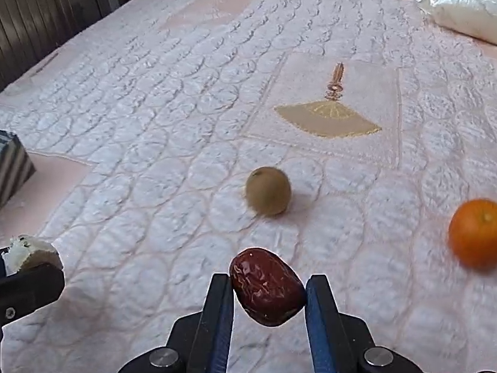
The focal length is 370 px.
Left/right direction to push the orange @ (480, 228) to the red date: left.
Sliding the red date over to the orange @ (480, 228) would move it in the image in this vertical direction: up.
